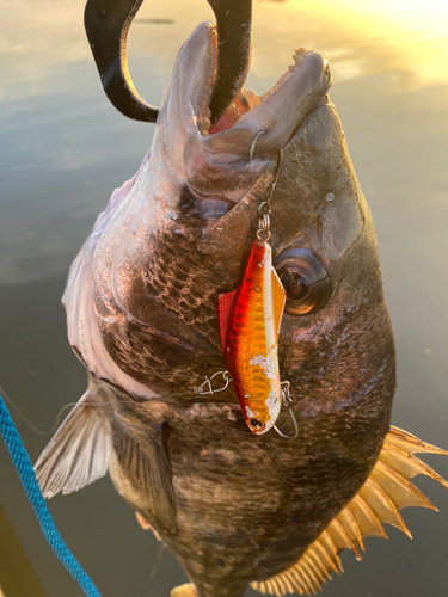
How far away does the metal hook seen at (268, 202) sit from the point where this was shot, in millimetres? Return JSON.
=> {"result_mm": 174}
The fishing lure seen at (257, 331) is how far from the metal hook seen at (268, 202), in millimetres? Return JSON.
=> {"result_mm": 38}
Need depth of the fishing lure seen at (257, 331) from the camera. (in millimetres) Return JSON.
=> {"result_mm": 178}
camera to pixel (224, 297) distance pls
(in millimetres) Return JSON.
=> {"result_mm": 186}
